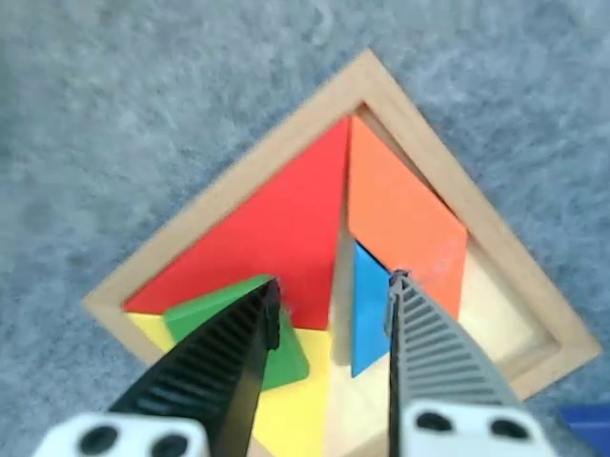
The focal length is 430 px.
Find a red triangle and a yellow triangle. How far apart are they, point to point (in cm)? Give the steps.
Red triangle: pixel (282, 230), depth: about 12.8 cm
Yellow triangle: pixel (151, 324), depth: about 14.0 cm
Offset across the image: about 5.3 cm
Depth offset = 14.0 - 12.8 = 1.2 cm
Straight-line distance = sqrt(offset across the image^2 + depth offset^2) = sqrt(5.3^2 + 1.2^2) = 5.4 cm
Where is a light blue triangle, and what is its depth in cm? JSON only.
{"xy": [369, 340], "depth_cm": 13.7}
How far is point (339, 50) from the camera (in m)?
0.12
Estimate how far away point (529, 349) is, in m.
0.14
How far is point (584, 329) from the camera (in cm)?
13.4
